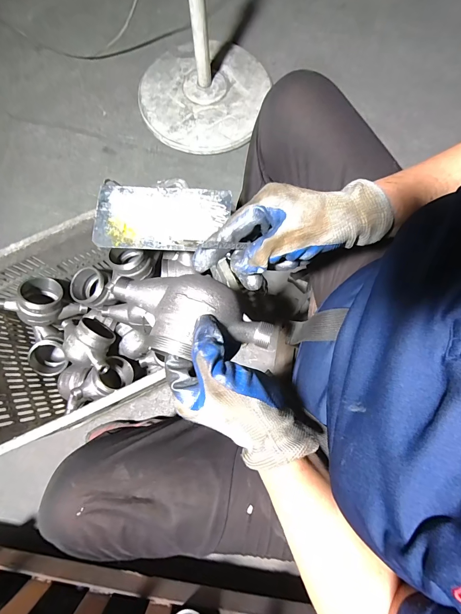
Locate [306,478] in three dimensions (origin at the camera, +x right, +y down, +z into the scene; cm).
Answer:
(6.0, 13.6, 24.7)

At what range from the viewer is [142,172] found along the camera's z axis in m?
0.887

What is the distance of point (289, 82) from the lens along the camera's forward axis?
0.403m

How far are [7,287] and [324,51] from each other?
1.145 metres

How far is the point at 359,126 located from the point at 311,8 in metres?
1.006

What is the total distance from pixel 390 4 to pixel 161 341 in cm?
146.2

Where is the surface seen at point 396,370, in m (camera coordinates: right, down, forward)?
(0.101, 0.038, 0.191)

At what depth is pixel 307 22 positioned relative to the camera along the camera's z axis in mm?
1030

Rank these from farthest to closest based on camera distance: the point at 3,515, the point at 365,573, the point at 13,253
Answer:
the point at 3,515 → the point at 13,253 → the point at 365,573

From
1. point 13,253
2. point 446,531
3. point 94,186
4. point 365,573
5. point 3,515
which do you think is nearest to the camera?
point 446,531

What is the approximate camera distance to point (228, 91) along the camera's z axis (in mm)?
890

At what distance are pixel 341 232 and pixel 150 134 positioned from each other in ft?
2.711

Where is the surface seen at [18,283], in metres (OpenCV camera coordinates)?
(-0.419, -0.046, 0.621)

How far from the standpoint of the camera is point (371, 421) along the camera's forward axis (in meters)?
0.194

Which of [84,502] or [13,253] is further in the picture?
[13,253]

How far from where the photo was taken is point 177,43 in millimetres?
957

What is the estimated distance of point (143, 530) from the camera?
11.51 inches

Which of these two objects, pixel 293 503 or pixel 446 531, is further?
pixel 293 503

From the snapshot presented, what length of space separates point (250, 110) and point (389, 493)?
3.226 ft

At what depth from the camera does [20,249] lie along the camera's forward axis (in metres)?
0.546

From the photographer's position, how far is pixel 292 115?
0.397 m

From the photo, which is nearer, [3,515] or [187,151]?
[3,515]

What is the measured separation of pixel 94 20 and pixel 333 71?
758 mm
